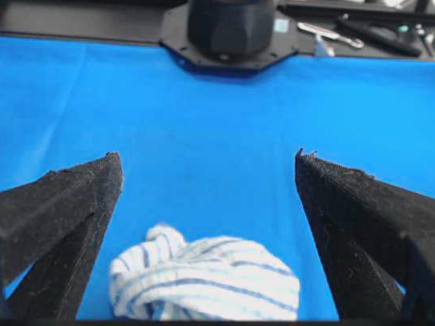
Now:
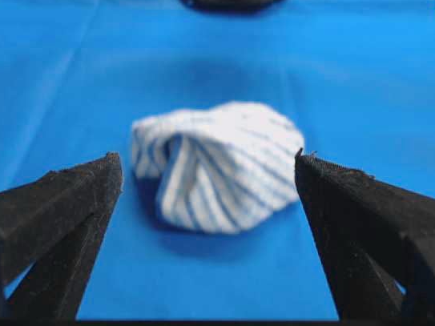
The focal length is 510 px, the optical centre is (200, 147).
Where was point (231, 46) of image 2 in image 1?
[225, 123]
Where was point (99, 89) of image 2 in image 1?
hidden
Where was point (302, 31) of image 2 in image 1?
[301, 104]
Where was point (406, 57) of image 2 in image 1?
[412, 143]
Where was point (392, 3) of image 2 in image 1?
[398, 68]
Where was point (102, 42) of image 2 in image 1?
[85, 114]
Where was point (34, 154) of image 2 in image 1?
hidden
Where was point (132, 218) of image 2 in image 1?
out of view
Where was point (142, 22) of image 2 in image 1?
[130, 88]
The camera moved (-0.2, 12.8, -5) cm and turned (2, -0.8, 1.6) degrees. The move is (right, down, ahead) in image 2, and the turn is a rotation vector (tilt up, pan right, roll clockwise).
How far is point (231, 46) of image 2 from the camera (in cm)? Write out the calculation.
In image 1: (225, 123)
Lens distortion: small
Corrected for the turn = (225, 123) rotated by (-2, 0.8, -1.6) degrees = (232, 140)
Parallax in y = 140 − 46 = 94 px
Pixels from centre = 140 − 147 = -7 px
Depth = (focal length × move down − pixels from centre × move ahead) / parallax = (510 × 12.8 − (-7) × (-5)) / 94 = (6528 − 35) / 94 = 6493 / 94 = 69.1 cm
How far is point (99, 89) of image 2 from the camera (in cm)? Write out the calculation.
In image 1: hidden, so can't triangulate
Depth by eye ≈ 59.2 cm
